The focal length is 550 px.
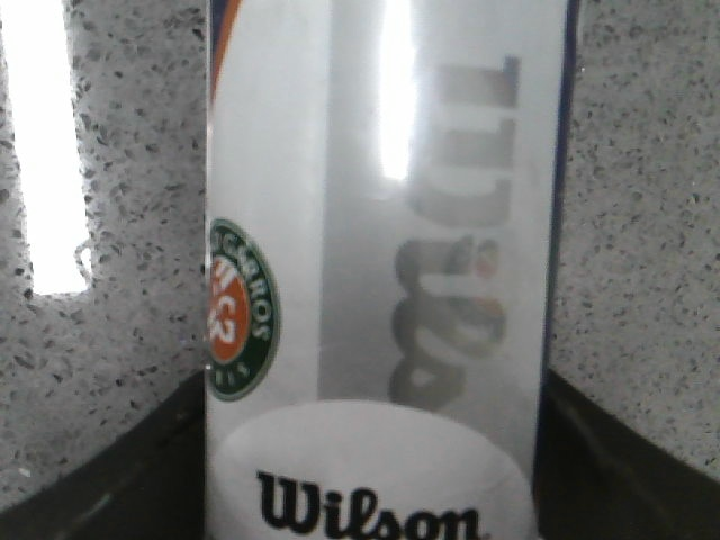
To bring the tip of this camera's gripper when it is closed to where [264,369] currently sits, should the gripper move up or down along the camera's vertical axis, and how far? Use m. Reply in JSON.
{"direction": "up", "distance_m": 0.018}

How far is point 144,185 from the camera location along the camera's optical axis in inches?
5.35

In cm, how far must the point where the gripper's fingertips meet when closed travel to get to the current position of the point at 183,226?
6.5

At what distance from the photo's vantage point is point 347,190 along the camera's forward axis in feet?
0.218

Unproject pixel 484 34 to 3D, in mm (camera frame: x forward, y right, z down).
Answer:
(68, 16, -27)

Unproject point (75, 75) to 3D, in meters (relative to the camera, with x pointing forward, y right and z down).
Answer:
(0.128, -0.064, -0.042)

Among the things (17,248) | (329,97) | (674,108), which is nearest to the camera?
(329,97)

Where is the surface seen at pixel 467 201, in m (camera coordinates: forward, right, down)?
(0.071, 0.014, -0.007)

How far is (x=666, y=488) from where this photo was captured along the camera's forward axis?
65mm

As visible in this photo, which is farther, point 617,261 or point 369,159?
point 617,261

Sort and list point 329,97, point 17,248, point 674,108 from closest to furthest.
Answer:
point 329,97 → point 17,248 → point 674,108

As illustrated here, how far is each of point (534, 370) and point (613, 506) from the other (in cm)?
1.9

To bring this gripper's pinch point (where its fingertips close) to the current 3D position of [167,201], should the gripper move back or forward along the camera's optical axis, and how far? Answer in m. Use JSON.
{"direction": "forward", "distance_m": 0.021}

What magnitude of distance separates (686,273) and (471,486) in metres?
0.154

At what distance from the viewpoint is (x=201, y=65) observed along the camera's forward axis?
0.136 metres

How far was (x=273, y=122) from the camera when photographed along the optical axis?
2.66 inches

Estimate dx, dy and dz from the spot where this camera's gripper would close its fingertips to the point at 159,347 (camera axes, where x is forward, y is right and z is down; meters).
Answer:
(0.025, -0.053, -0.009)

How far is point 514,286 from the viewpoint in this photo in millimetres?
77

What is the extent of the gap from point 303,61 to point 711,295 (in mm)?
184

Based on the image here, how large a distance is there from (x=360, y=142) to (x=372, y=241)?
0.039ft

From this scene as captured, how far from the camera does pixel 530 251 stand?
77 millimetres

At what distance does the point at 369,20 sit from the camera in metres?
0.066

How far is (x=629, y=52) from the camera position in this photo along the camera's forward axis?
0.561 feet

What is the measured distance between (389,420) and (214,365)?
2.7cm

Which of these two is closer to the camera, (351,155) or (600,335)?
(351,155)

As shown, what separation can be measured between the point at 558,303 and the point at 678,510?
0.117 metres
